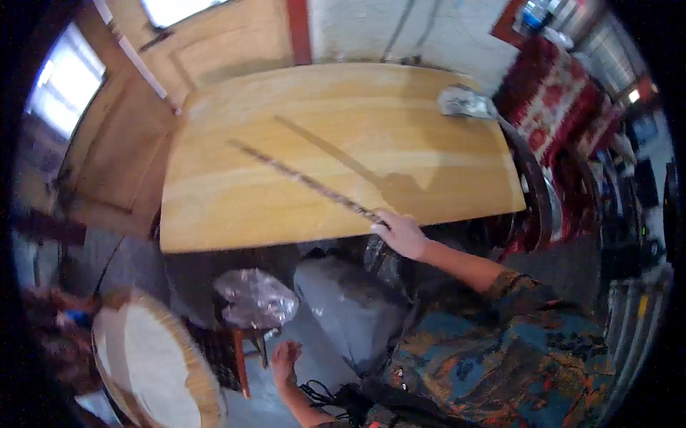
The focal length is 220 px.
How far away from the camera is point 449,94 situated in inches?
25.08

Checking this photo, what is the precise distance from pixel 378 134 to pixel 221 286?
870mm

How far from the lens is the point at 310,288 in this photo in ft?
1.667

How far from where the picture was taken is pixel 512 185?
58.1cm

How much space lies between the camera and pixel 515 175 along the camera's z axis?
59.2 cm

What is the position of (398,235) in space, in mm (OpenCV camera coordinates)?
(102, 42, 413)

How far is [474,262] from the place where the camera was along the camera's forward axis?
341 millimetres

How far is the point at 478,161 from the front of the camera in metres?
0.582

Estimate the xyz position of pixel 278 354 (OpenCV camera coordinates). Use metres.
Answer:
(-0.161, 0.344, 0.437)

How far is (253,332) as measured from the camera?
868mm

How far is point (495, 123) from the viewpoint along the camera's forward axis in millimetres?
620

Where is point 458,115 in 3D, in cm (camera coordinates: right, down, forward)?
(37.1, -32.1, 59.8)

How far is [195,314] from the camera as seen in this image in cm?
80.6
